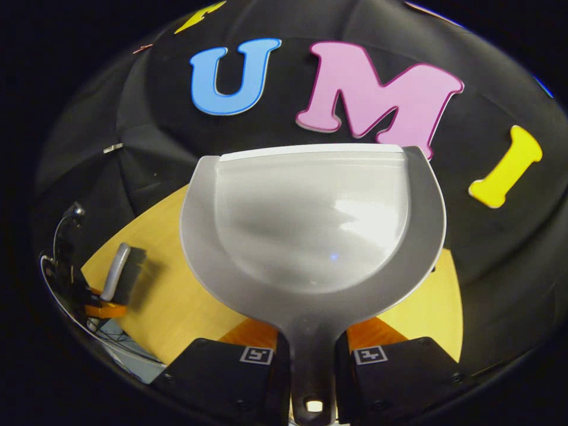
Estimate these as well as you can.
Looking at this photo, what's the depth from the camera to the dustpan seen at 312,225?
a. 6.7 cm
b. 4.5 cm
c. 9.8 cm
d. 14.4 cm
d. 14.4 cm
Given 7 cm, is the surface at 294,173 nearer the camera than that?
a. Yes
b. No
b. No
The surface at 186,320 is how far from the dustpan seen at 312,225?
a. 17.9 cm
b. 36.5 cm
b. 36.5 cm
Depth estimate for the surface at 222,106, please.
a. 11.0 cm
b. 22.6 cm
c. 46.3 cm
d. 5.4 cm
c. 46.3 cm
